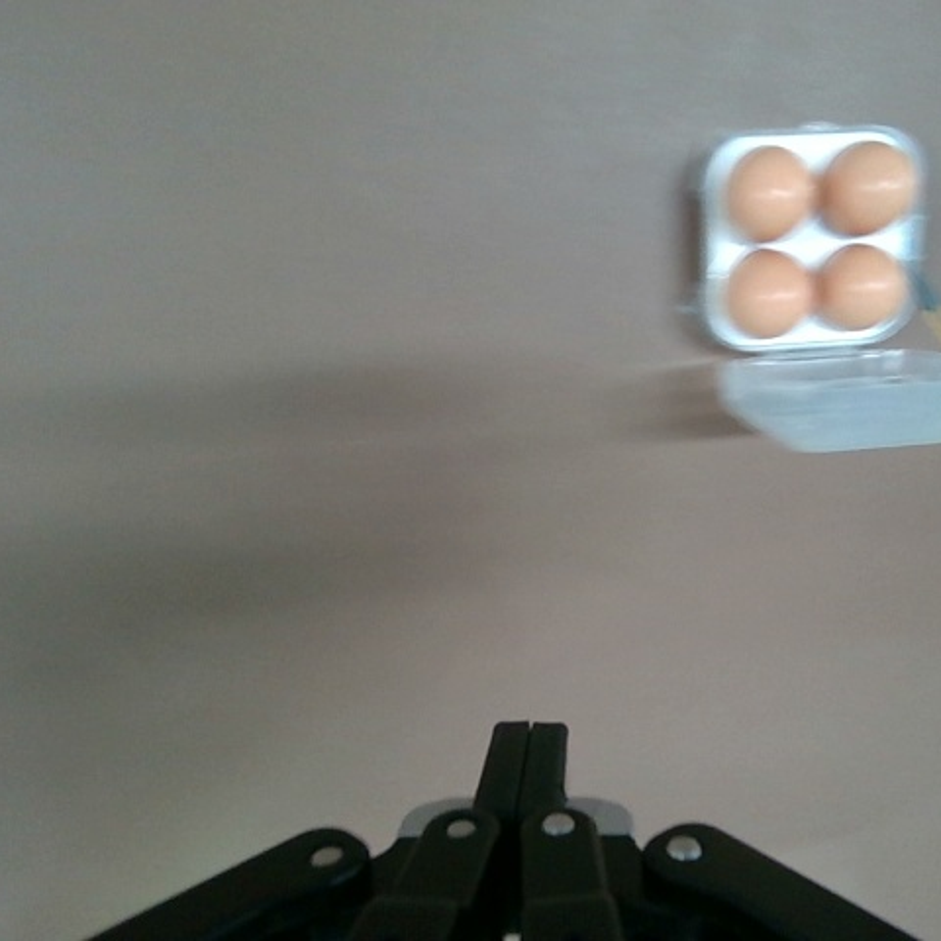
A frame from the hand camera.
Query: will need to grip the egg at 871,177, how wide is it
Give it in cm.
Result: 4.1cm
Query: How far from the camera would you say the egg at 871,177 is (cm)?
Result: 33.1cm
